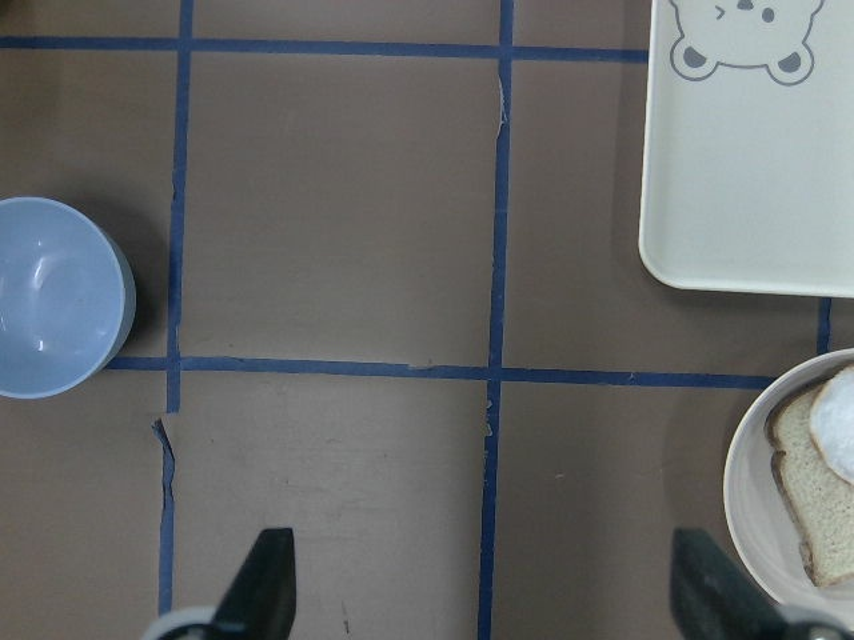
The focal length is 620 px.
> If a grasp were aimed at the exact centre of this view, on which side of the plate at pixel (763, 532) would the gripper close, left or right?
Left.
> Suppose the egg at pixel (831, 414) and a cup placed at the exact middle of the image trade positions. Which way does the cup travel, left or right?
Right.
> To close up the packing gap between the gripper and the egg at pixel (831, 414), which direction should the egg at pixel (831, 414) be pushed, as seen from the camera, right or left?
Left.
> If the bread at pixel (817, 496) were pushed a little toward the right edge of the frame, would it get farther from the centre?
Yes.
> Which half of the photo could you skip when looking for the part of the plate at pixel (763, 532), right or left?
Left.
